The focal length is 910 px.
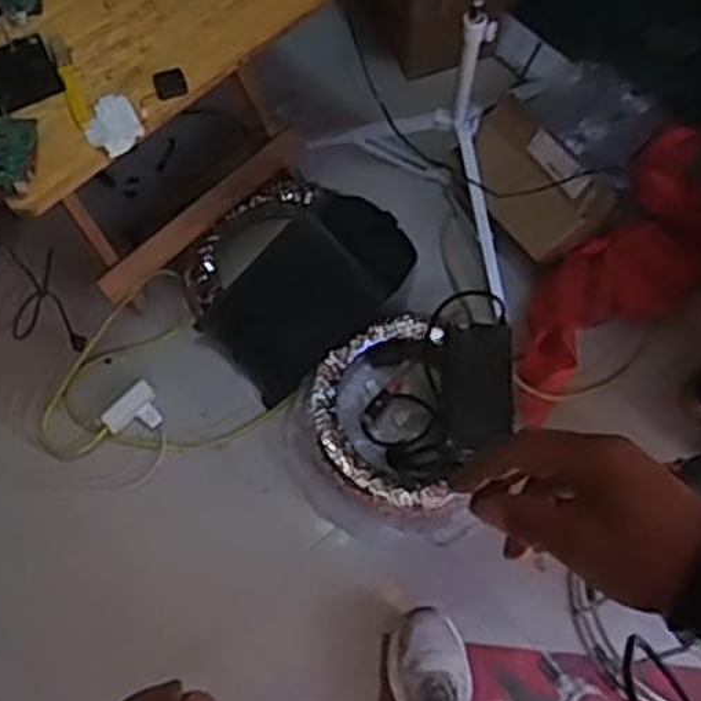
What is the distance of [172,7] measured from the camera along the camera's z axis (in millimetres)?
1211

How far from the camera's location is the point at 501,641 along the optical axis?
1419 millimetres

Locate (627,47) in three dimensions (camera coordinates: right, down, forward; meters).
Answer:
(0.548, -0.601, 1.773)

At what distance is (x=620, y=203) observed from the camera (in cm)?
159.9

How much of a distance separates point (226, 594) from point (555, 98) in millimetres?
1101

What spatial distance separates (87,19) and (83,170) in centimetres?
24.1

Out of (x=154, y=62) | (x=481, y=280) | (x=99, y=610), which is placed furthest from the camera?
(x=481, y=280)

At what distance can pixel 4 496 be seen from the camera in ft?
4.94

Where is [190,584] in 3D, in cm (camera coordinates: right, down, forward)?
(-25.5, 37.0, 147.4)

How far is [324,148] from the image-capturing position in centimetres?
168.3

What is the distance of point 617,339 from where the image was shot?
158.6 centimetres

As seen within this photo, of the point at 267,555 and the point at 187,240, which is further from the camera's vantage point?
the point at 187,240

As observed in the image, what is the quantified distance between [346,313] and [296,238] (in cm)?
15.9

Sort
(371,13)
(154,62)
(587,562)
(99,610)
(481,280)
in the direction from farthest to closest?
(371,13) > (481,280) > (99,610) > (154,62) > (587,562)

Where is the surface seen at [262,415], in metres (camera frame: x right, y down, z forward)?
(-0.150, 0.107, 1.544)

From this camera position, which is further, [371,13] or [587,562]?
[371,13]

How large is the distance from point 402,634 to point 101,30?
3.066 feet

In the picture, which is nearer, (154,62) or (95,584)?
(154,62)

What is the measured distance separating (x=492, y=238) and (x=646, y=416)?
1.320 ft

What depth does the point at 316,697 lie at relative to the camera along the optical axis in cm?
141.3

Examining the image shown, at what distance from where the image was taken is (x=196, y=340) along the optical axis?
1.58m

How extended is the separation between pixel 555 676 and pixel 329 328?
0.66m

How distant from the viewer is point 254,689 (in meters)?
1.43
